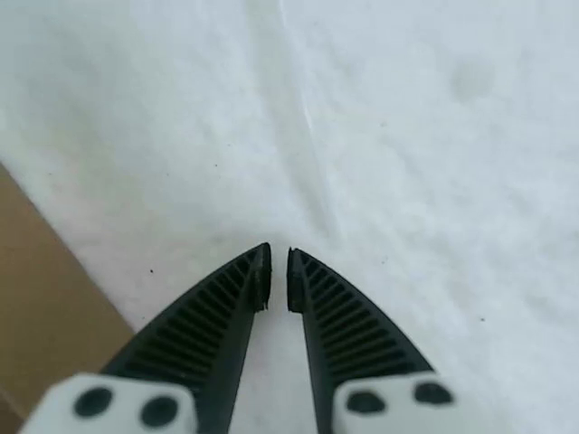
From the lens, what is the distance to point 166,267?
0.477ft

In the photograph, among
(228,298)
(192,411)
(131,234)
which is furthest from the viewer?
(131,234)

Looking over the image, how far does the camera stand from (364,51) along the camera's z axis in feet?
0.390

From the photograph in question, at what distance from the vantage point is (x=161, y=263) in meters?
0.145

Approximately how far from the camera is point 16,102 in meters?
0.139

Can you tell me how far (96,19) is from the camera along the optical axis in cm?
12.8

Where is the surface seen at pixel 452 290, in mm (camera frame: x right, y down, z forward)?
(54, 25, 133)

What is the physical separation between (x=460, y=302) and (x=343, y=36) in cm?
9.0

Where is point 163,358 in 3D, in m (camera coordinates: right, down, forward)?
(-0.026, 0.032, 0.089)

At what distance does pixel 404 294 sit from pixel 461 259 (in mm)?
21

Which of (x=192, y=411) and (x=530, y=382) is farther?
(x=530, y=382)

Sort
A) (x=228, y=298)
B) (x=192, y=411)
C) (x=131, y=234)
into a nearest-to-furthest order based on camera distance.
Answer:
1. (x=192, y=411)
2. (x=228, y=298)
3. (x=131, y=234)

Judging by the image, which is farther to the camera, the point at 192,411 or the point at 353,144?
the point at 353,144

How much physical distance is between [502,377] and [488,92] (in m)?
0.092

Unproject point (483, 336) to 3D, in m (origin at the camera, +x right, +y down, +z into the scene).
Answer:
(0.065, 0.041, 0.135)

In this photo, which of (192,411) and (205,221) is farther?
(205,221)

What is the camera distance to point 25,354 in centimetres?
10.9

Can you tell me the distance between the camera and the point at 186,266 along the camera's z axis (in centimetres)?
14.4

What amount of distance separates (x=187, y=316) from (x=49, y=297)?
56 millimetres

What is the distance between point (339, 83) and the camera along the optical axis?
0.400ft

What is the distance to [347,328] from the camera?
0.098 metres

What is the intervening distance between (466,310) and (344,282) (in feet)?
0.162

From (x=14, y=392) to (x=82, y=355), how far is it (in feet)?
0.083
